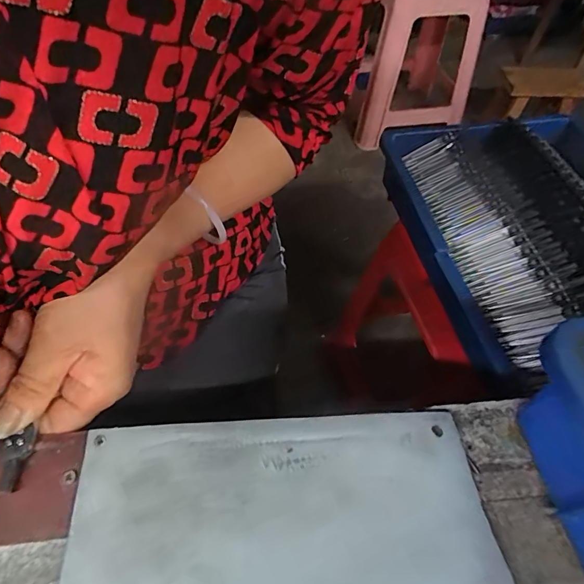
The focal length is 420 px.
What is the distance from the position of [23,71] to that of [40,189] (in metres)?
0.045

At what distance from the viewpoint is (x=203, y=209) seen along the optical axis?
271mm

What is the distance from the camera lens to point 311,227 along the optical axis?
1291 millimetres

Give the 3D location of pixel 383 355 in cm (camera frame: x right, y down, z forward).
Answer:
(18.8, 13.1, 88.1)

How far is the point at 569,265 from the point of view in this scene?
425 millimetres

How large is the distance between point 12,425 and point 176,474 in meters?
0.090

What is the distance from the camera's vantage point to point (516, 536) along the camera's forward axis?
21.4 centimetres

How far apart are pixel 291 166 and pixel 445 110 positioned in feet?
3.845

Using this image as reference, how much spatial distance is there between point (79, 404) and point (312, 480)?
13.1 cm

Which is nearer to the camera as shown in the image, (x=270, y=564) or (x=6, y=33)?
(x=6, y=33)

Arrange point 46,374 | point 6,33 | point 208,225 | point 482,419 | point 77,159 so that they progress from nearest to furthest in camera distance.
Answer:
point 6,33 < point 77,159 < point 46,374 < point 482,419 < point 208,225

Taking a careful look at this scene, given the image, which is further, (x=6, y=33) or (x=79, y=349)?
(x=79, y=349)

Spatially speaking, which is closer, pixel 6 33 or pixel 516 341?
pixel 6 33

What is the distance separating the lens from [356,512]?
8.20 inches

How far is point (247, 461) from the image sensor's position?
0.715ft

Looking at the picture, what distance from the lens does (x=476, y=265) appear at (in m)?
0.475

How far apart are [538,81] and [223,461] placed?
1.309 metres

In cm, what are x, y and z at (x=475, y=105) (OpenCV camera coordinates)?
(71.6, -73.4, 164.4)

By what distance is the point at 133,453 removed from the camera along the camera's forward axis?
8.54 inches

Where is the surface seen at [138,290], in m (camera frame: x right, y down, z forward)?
(-0.092, -0.001, 0.242)

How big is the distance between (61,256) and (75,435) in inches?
3.99

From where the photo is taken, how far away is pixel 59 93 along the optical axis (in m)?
0.153

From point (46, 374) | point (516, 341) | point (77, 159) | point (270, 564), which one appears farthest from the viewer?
point (516, 341)
